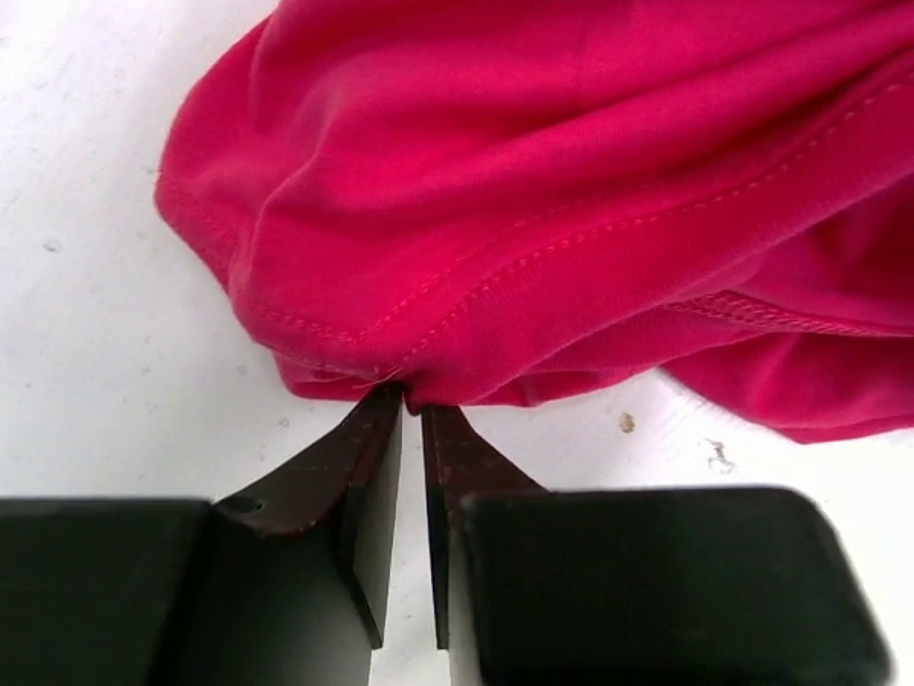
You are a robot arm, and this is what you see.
The lateral correction needed for the fabric at (482, 179) is to the right.
